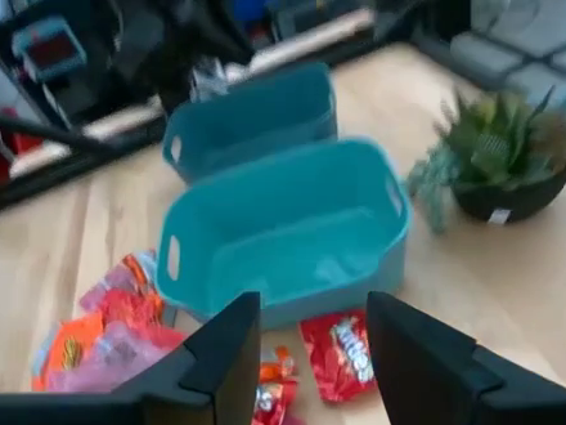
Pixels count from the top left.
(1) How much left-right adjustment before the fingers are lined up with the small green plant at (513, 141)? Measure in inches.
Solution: I'd say 6.2 inches to the right.
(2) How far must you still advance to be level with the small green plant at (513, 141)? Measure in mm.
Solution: Still 206 millimeters.
